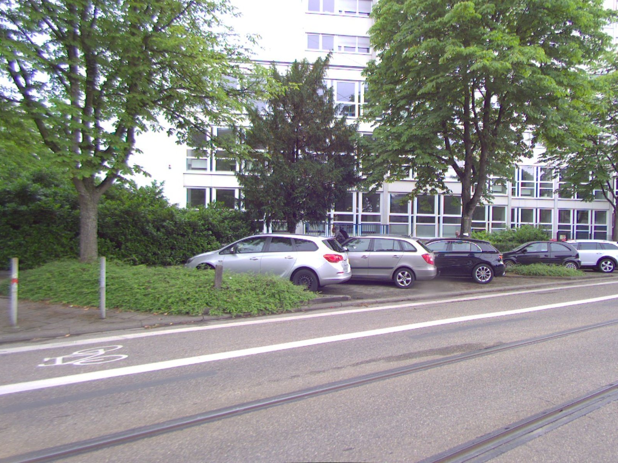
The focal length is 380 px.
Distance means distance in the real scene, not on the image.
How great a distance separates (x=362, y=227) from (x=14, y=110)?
1867 centimetres

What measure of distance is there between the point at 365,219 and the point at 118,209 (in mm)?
15251

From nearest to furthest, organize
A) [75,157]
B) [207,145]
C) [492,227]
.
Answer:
[75,157]
[207,145]
[492,227]

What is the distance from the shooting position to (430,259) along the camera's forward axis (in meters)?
10.9

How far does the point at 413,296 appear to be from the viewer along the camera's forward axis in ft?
30.7

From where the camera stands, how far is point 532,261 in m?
14.9

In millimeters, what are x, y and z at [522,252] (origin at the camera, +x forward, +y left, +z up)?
(16338, -9498, -922)

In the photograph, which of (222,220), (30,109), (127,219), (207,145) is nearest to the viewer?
(30,109)

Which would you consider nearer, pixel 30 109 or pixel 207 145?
pixel 30 109

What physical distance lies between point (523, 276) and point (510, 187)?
24622mm

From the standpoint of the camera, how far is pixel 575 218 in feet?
125

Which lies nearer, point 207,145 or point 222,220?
point 207,145

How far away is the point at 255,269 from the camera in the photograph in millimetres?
9690

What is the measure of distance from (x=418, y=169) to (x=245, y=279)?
41.6 ft

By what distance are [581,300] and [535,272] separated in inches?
226

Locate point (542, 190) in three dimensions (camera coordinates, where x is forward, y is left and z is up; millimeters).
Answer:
(34514, -21974, 3757)

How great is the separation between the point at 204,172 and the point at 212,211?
9.24 metres

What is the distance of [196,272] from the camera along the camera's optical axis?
8.57m

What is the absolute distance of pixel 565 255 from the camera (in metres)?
15.8

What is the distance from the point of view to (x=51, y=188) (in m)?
12.8

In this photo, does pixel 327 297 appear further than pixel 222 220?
No

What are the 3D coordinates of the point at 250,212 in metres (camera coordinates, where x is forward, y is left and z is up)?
(14.80, 2.22, 0.70)

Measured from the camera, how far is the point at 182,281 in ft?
26.3
